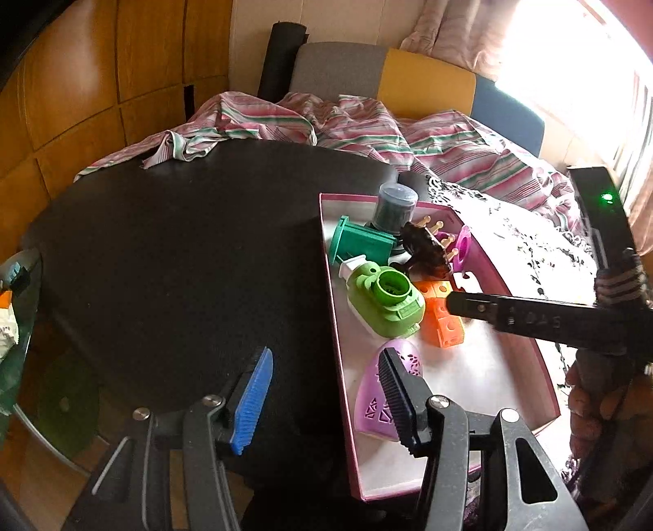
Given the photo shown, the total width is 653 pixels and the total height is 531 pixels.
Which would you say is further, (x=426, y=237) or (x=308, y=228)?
(x=308, y=228)

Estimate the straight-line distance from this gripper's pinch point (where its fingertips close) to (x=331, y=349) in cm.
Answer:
7.0

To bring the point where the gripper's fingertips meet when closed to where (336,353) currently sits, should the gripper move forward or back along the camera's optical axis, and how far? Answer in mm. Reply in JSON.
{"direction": "forward", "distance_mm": 31}

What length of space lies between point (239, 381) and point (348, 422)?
7.6cm

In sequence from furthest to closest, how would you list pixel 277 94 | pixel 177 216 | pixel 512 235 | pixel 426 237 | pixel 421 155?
pixel 277 94, pixel 421 155, pixel 512 235, pixel 177 216, pixel 426 237

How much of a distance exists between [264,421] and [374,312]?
11.2 centimetres

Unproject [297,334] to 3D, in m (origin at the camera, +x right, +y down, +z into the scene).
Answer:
(-0.022, 0.040, 0.203)

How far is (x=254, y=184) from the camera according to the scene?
364 mm

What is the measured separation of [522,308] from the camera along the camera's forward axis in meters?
0.099

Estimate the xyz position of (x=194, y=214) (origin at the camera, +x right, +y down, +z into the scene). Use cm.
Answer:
(-17.8, -9.7, 30.2)

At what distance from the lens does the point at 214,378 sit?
0.552 feet

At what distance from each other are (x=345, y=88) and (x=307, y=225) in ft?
2.876

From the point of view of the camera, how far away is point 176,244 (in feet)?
0.855

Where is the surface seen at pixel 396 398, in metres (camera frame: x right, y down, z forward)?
(0.028, 0.043, 0.086)

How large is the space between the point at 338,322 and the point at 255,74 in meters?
1.500

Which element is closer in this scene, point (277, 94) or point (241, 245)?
point (241, 245)

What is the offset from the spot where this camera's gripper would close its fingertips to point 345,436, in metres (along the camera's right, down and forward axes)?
(0.014, 0.058, 0.003)

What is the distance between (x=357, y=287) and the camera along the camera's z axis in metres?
0.196

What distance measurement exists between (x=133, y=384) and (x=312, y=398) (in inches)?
5.88

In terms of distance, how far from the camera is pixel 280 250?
268 millimetres

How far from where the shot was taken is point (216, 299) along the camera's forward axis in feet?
0.712

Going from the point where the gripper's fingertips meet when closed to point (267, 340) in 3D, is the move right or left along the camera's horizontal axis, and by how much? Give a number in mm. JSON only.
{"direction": "left", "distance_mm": 45}

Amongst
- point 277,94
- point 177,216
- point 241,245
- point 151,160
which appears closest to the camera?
point 241,245

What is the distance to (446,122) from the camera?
0.633 m

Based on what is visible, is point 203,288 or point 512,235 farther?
point 512,235

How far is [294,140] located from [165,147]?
31.8 centimetres

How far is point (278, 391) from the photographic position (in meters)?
0.169
